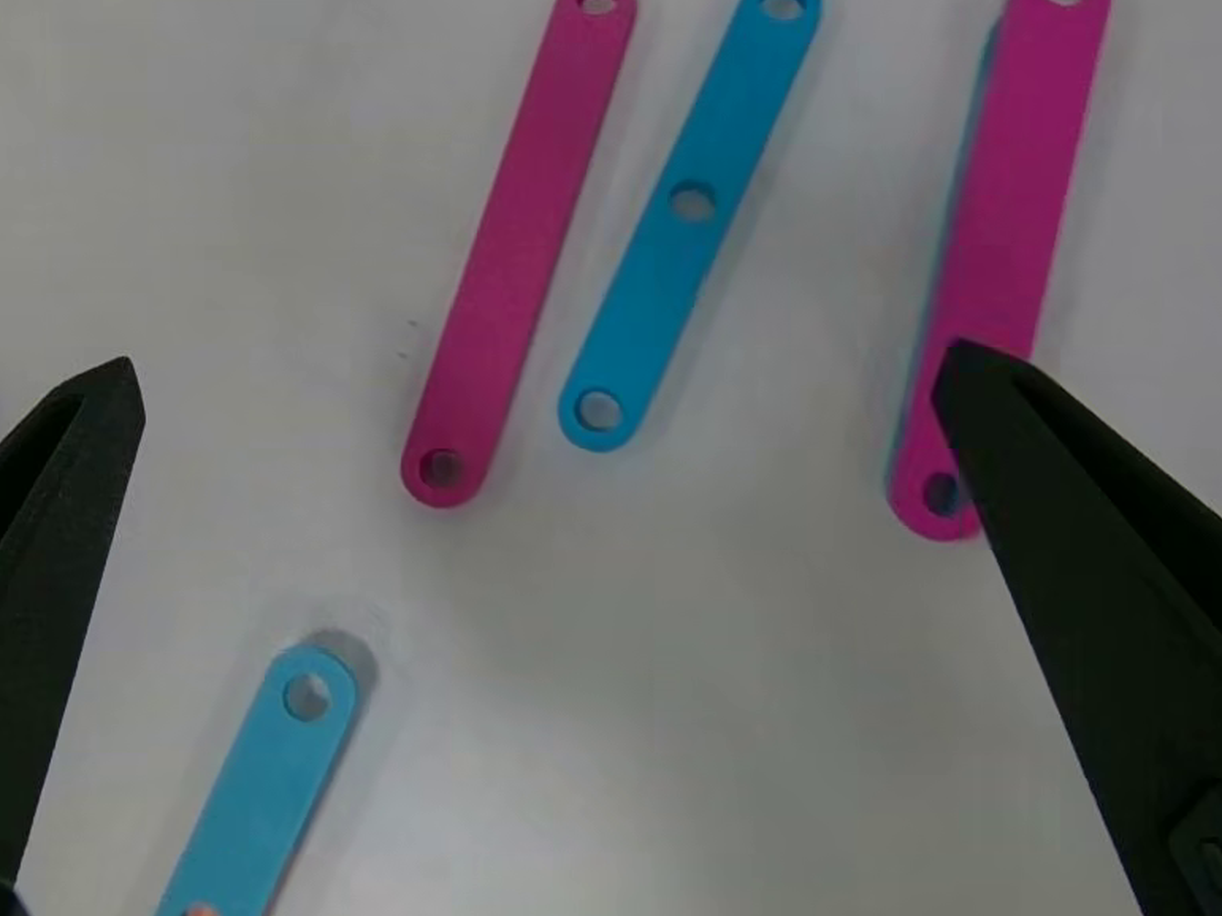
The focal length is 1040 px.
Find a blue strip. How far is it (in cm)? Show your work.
Pixel: (723, 138)
Edges: (653, 191), (730, 226)
Span in the image = √((730 - 653)² + (226 - 191)²) = 85 px
True span ≈ 1.8 cm
Distance from the camera = focal length × true span / span in the image = 1040 × 1.8 / 85 = 22.0 cm
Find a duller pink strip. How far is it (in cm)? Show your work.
Pixel: (519, 241)
Edges: (480, 222), (560, 249)
Span in the image = √((560 - 480)² + (249 - 222)²) = 84 px
True span ≈ 1.8 cm
Distance from the camera = focal length × true span / span in the image = 1040 × 1.8 / 84 = 22.3 cm
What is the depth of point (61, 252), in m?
0.242
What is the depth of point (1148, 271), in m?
0.217
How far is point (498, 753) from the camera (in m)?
0.214
